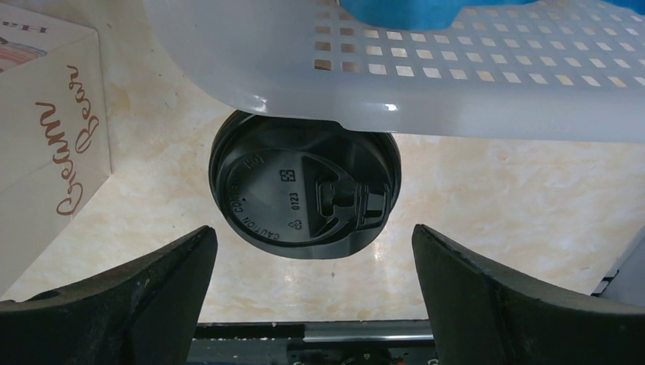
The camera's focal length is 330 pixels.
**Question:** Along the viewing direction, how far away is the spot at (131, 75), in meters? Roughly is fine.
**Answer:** 0.21 m

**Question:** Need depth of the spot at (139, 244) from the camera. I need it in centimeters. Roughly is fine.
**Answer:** 31 cm

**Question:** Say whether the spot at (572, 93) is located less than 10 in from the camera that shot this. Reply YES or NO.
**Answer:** YES

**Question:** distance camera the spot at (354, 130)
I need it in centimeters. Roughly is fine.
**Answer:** 12 cm

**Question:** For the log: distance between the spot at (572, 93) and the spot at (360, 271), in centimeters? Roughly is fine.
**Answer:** 25 cm

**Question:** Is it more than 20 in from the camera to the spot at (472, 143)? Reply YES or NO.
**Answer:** NO

